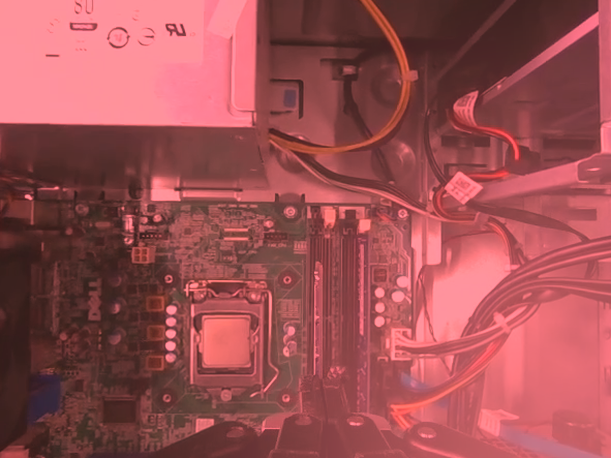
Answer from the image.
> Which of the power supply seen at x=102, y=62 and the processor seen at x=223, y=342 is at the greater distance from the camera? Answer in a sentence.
Between the power supply seen at x=102, y=62 and the processor seen at x=223, y=342, the more distant from the lens is the processor.
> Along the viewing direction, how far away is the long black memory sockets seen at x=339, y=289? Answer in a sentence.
In this image, the depth of the long black memory sockets seen at x=339, y=289 is roughly 25.8 cm.
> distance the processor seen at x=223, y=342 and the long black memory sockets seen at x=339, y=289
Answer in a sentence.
The actual distance between the processor seen at x=223, y=342 and the long black memory sockets seen at x=339, y=289 is close to 7.9 cm.
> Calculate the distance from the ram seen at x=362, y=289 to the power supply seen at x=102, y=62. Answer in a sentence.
The estimated distance from the power supply seen at x=102, y=62 to the ram seen at x=362, y=289 is 17.9 cm.
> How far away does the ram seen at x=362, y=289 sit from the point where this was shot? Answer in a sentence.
The z-distance from the camera to the ram seen at x=362, y=289 is 24.6 cm.
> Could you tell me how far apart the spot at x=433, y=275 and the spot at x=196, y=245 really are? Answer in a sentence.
The spot at x=433, y=275 and the spot at x=196, y=245 are 16.0 cm apart.
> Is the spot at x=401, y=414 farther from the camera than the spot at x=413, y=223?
No.
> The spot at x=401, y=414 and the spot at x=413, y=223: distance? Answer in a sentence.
The spot at x=401, y=414 and the spot at x=413, y=223 are 11.8 cm apart.
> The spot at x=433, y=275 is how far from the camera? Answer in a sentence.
Looking through the camera, the spot at x=433, y=275 is about 28.2 cm away.
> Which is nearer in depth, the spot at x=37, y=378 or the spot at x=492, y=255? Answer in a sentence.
Looking at the spot at x=37, y=378 and the spot at x=492, y=255, what sits nearer the lens is the spot at x=37, y=378.
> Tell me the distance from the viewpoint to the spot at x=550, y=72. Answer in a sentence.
The spot at x=550, y=72 has a depth from the camera of 17.1 cm.
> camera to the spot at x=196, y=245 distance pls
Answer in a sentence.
The distance between the camera and the spot at x=196, y=245 comes out to 25.9 cm.
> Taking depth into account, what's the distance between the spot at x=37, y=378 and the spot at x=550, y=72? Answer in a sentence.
A straight line from the spot at x=37, y=378 to the spot at x=550, y=72 would be 31.8 cm long.
